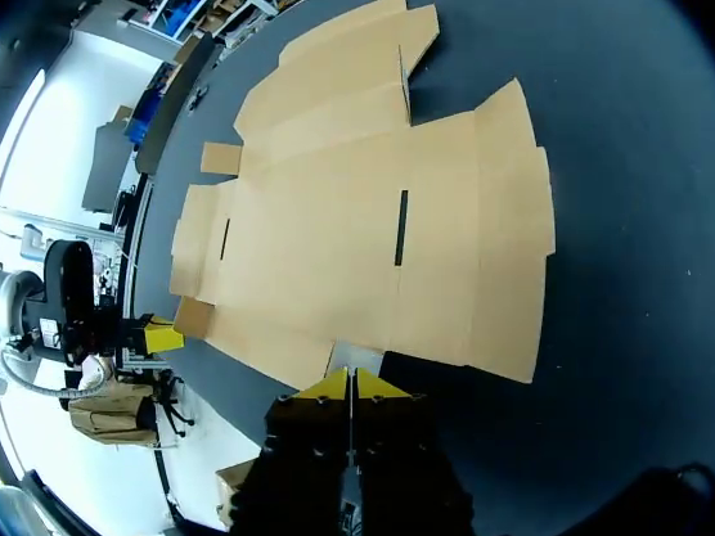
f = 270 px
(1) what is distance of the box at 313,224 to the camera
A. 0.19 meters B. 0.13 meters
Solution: A
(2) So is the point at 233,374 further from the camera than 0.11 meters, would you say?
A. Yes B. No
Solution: A
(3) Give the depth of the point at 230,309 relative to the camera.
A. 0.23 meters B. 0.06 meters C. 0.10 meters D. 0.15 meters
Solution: A
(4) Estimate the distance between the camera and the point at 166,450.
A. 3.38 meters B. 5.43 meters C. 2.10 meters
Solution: C
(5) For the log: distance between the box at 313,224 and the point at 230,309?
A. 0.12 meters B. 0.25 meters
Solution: A
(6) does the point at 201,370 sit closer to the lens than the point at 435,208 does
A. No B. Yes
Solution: A
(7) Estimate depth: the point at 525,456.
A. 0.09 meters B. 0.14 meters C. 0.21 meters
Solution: A
